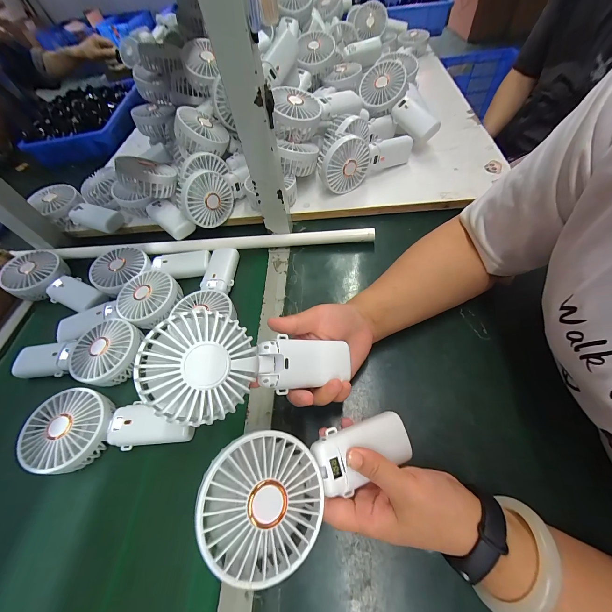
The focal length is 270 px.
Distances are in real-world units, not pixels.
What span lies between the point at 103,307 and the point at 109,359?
0.103 metres

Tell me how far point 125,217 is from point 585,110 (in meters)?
0.629

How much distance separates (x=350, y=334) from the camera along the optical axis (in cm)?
29.2

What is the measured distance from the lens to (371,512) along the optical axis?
208 millimetres

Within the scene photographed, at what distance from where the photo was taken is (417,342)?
0.348m

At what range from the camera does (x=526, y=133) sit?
716 millimetres

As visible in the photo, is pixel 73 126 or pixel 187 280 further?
pixel 73 126

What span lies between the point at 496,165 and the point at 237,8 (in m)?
0.466

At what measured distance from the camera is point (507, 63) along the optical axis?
127.4 cm

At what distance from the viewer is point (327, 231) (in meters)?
0.441

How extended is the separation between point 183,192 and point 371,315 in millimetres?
340

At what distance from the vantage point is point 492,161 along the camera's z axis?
0.489 meters

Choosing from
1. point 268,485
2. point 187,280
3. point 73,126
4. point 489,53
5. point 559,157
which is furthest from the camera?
point 489,53

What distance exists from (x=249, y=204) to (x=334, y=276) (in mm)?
215

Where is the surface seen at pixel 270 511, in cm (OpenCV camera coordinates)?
(-2.4, 14.1, 18.6)

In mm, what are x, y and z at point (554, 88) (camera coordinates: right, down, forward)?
(599, -524, 656)

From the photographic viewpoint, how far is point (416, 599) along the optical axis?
0.229 meters

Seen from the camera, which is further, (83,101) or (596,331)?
(83,101)

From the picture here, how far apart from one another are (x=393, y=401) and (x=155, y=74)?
2.448ft

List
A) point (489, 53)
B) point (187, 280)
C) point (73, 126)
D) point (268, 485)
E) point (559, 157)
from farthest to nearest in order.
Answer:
point (489, 53) > point (73, 126) > point (187, 280) > point (559, 157) > point (268, 485)

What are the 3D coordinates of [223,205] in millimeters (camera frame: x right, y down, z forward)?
(-142, -172, 467)

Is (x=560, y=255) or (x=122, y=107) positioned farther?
(x=122, y=107)

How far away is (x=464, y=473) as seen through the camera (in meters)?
0.269
